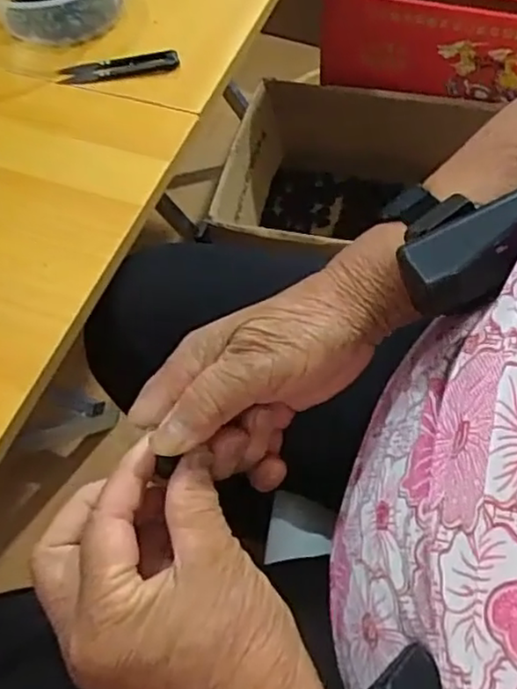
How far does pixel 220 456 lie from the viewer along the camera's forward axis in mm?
309

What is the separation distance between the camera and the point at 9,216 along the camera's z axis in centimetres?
46.8

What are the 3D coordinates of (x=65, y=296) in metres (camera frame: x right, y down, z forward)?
(-0.126, -0.033, 0.434)

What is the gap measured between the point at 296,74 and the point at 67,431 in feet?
2.956

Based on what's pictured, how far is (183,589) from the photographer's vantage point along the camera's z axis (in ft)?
0.873

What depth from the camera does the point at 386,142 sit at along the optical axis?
96.0cm

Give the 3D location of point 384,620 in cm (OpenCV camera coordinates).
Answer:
(5.4, 11.5, 28.3)

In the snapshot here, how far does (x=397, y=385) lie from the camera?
0.340m

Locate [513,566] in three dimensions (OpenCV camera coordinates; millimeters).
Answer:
(78, 67, 199)

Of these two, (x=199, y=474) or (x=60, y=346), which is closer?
(x=199, y=474)

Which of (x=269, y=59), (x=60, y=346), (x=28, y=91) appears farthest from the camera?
(x=269, y=59)

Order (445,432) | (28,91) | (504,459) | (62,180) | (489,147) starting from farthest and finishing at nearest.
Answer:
(28,91)
(62,180)
(489,147)
(445,432)
(504,459)

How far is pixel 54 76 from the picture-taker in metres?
0.539

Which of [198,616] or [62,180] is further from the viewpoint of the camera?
[62,180]

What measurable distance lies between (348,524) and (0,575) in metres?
0.634

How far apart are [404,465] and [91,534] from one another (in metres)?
0.134

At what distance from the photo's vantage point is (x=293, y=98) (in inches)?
37.07

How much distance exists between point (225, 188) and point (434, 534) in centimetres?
72.0

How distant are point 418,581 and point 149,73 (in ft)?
1.456

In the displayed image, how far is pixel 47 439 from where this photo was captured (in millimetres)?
827

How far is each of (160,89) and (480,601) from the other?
458 mm

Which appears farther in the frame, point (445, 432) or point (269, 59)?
point (269, 59)

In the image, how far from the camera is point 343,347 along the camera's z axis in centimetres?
29.0
